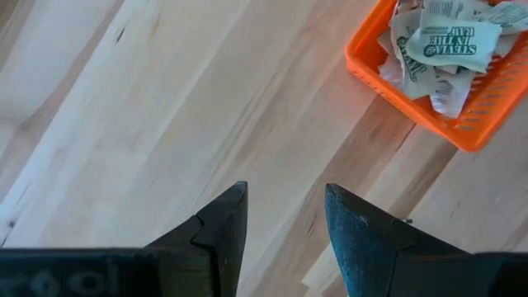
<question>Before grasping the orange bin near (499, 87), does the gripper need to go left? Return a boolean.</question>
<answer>false</answer>
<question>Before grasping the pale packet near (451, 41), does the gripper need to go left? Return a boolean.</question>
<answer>false</answer>
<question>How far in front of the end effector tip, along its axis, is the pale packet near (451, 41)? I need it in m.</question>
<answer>0.102 meters</answer>
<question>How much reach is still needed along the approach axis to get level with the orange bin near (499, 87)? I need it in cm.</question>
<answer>9.6 centimeters</answer>
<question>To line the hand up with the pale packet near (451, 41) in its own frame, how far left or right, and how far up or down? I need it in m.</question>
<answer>0.118 meters right, then 0.064 meters up</answer>
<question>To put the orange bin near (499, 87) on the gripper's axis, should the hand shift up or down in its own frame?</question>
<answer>up</answer>
